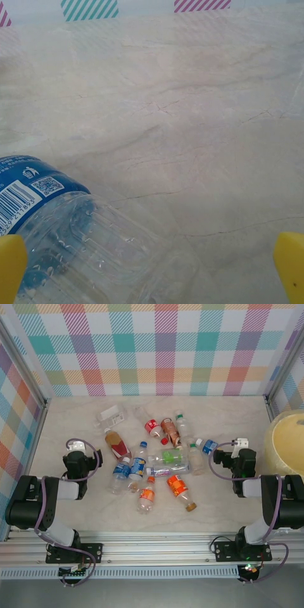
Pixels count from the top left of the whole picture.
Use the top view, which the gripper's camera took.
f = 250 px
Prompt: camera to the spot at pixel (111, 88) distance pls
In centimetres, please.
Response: 26.7 cm

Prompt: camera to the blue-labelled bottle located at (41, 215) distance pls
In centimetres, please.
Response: 11.3 cm

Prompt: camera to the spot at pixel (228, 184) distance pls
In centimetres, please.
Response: 18.4 cm

